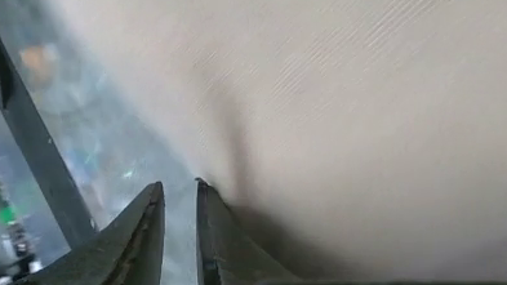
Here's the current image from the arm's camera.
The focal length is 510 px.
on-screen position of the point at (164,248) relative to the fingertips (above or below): below
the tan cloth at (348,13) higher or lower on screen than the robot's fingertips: higher
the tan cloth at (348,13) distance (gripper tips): 78 mm
